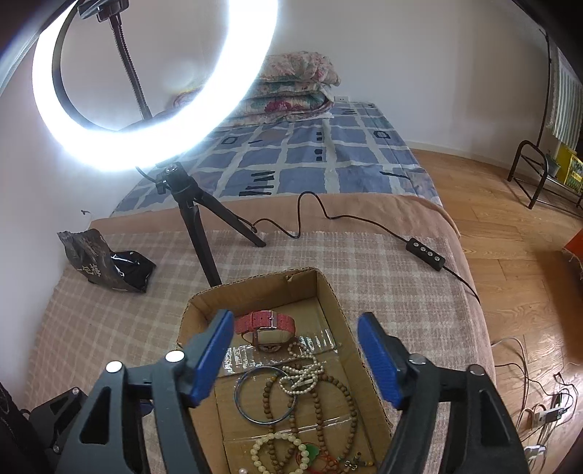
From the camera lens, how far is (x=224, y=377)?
233mm

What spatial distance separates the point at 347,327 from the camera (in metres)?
0.205

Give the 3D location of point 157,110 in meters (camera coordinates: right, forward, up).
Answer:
(-0.629, 0.740, 0.664)

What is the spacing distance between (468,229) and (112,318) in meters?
1.235

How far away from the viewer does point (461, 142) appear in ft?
3.734

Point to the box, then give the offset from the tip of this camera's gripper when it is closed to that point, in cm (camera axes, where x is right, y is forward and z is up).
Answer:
[329,291], offset (3.8, 10.8, -0.5)

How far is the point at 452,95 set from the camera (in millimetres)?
903

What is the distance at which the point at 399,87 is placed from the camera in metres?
0.994

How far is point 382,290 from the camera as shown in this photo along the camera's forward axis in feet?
0.959

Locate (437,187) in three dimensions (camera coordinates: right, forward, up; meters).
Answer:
(0.768, 0.978, 0.348)

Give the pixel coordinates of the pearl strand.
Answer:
(300, 375)

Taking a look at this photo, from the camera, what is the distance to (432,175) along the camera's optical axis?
3.463 feet

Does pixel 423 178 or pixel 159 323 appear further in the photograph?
pixel 423 178

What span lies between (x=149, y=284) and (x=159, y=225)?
0.568 ft

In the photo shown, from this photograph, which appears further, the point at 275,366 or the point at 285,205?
the point at 285,205

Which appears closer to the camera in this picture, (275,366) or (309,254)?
(275,366)

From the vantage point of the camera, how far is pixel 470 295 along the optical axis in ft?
0.852

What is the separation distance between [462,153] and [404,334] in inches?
66.96

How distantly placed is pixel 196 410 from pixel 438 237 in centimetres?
44.6
